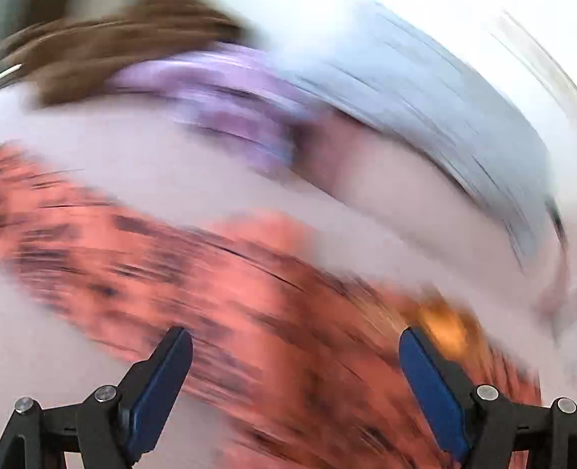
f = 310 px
Can you tell how far the spot at pixel (118, 314) is from the camera (centimeters)? Digits only. -> 19.7
Seen from the camera, which is farther off, the spot at pixel (118, 249) or the spot at pixel (452, 147)? -> spot at pixel (452, 147)
Is it the case that the spot at pixel (476, 197) is closer to the camera than the spot at pixel (451, 231)? Answer yes or no. -> Yes.
